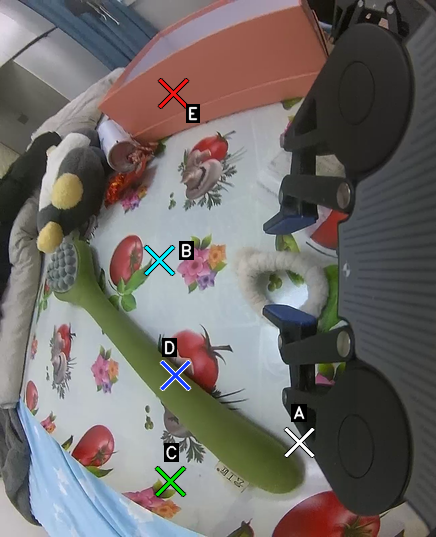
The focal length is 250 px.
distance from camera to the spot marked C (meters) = 0.16
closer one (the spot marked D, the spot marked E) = spot marked D
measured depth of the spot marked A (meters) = 0.14
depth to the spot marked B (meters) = 0.28
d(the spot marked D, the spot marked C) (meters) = 0.10
